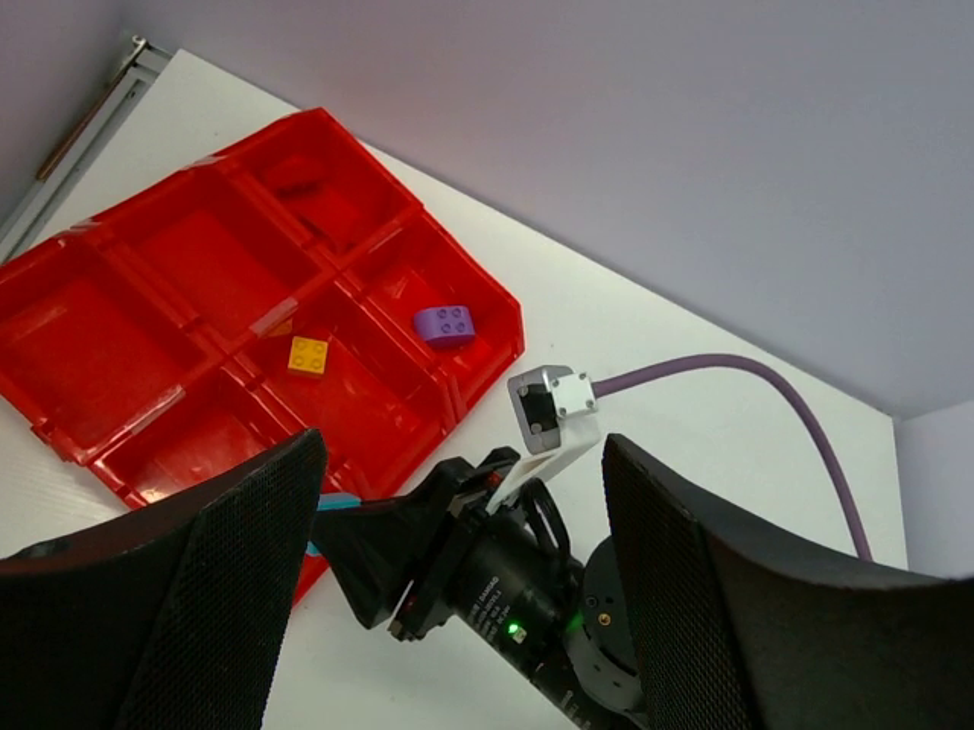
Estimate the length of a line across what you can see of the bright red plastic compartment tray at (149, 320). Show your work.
Real span: about 35.4 cm
Edges: (99, 477), (398, 182)
Apparent span = sqrt((398 - 99)^2 + (477 - 182)^2) = 420 px
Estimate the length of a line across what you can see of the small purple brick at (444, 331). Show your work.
Real span: about 4.1 cm
Edges: (444, 306), (444, 347)
Apparent span = 347 - 306 = 41 px
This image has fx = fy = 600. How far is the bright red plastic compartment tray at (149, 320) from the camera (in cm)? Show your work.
Distance = focal length * real span / apparent span = 600 * 35.4 / 420 = 50.6 cm
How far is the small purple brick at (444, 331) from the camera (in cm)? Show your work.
Distance = focal length * real span / apparent span = 600 * 4.1 / 41 = 60.0 cm
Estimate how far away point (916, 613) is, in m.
0.045
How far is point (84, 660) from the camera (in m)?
0.062
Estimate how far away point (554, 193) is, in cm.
69.0
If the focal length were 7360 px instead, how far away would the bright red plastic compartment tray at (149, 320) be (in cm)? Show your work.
Distance = focal length * real span / apparent span = 7360 * 35.4 / 420 = 620.3 cm
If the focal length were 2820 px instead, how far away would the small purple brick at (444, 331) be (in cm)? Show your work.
Distance = focal length * real span / apparent span = 2820 * 4.1 / 41 = 282.0 cm
